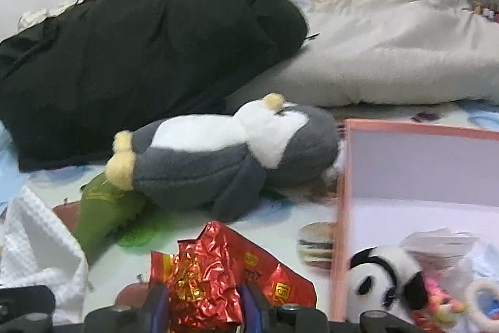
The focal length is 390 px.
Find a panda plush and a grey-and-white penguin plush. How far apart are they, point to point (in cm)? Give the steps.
Panda plush: pixel (383, 281), depth ≈ 31.8 cm
Grey-and-white penguin plush: pixel (227, 159), depth ≈ 48.6 cm
Difference across the image ≈ 18.2 cm
Depth difference = 48.6 - 31.8 = 16.8 cm
Total distance = √(difference across the image² + depth difference²) = √(18.2² + 16.8²) = 24.8 cm
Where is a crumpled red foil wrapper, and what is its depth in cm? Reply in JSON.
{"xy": [206, 289], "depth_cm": 14.1}
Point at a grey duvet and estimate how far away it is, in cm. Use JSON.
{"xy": [430, 55], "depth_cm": 62.1}
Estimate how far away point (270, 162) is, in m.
0.493
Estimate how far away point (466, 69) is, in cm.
61.0
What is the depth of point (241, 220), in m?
0.509
